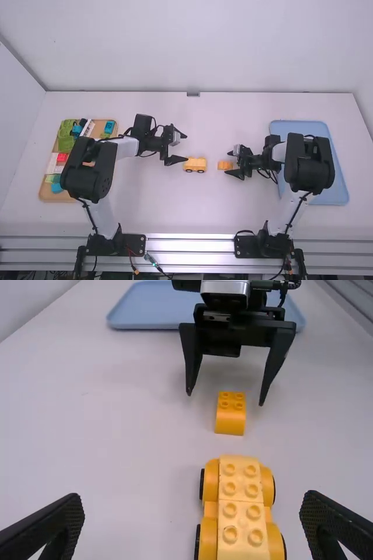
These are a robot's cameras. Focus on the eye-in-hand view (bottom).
lateral offset of the block seen at (x=230, y=413) from the gripper fingers, in cm? Use signs: + is left.
=> -4.1
gripper pushed 9 cm where it points... still short of the block seen at (x=230, y=413)?
=> yep
